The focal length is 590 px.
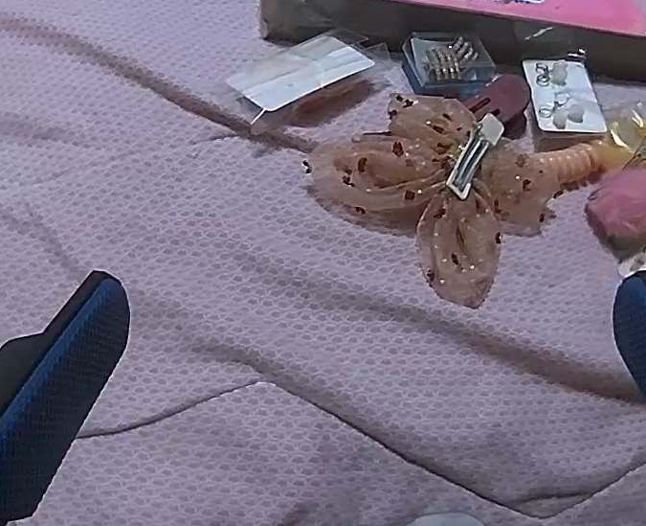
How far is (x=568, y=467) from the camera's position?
9.06 inches

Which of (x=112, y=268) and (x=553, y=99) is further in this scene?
(x=553, y=99)

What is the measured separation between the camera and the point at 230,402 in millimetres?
218

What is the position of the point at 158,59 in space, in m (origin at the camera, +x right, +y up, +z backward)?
(-0.089, 0.104, -0.291)

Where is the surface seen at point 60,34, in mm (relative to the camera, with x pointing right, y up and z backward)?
(-146, 117, -282)

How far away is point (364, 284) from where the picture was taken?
0.245 meters

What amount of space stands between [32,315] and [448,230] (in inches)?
6.92

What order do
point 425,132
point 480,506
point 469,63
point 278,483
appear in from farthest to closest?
1. point 469,63
2. point 425,132
3. point 480,506
4. point 278,483

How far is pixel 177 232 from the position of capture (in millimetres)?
246

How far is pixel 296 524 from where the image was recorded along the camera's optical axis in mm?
209

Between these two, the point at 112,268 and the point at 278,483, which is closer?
the point at 278,483

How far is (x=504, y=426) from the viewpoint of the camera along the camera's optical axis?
0.745ft

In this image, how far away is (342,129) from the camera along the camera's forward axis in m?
0.287

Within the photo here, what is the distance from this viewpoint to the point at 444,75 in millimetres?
299

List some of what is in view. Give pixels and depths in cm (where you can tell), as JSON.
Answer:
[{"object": "brown mesh bow clip", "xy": [436, 189]}, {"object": "purple quilt", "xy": [63, 45], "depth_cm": 28.3}]

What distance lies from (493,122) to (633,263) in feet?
0.347

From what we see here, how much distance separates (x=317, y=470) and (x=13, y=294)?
0.456 feet

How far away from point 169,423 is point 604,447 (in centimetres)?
18.2
